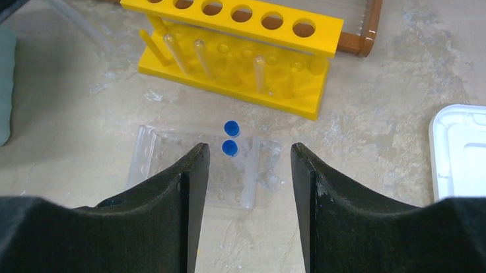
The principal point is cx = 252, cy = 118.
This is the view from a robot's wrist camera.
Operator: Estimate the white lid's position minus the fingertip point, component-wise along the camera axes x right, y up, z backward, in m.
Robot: [0.247, -0.001, -0.158]
